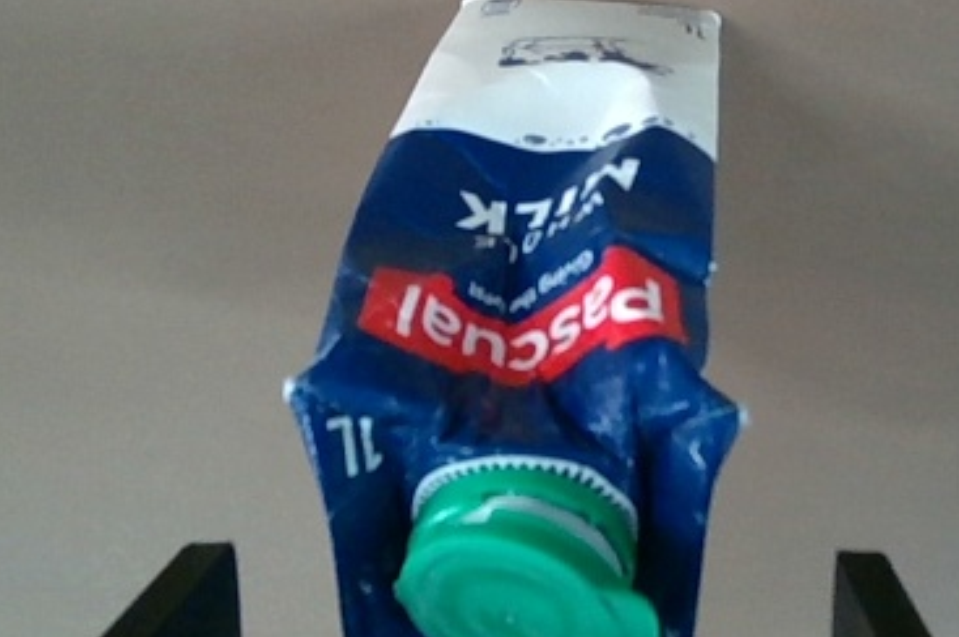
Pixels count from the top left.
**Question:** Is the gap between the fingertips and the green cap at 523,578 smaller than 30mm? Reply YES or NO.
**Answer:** NO

